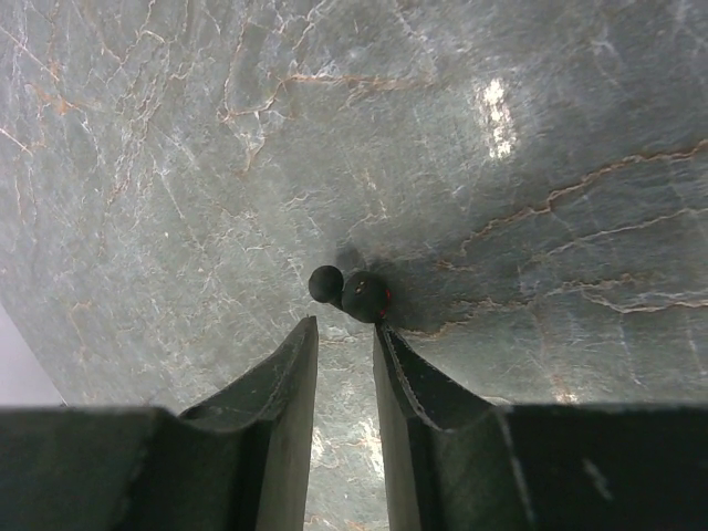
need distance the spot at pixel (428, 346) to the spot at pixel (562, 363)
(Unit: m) 0.042m
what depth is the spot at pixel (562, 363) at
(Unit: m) 0.116m
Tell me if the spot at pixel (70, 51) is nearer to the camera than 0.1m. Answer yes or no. No
